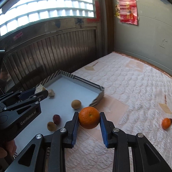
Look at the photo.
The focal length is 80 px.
Looking at the dimpled orange mandarin at pixel column 89, row 117 and the dark red date-like fruit at pixel column 56, row 119, the camera sits closer to the dimpled orange mandarin.
A string stretched from the dark red date-like fruit at pixel column 56, row 119 to the dimpled orange mandarin at pixel column 89, row 117 would measure 12.8 centimeters.
The width across the dimpled orange mandarin at pixel column 89, row 117 works out to 2.9 centimeters.
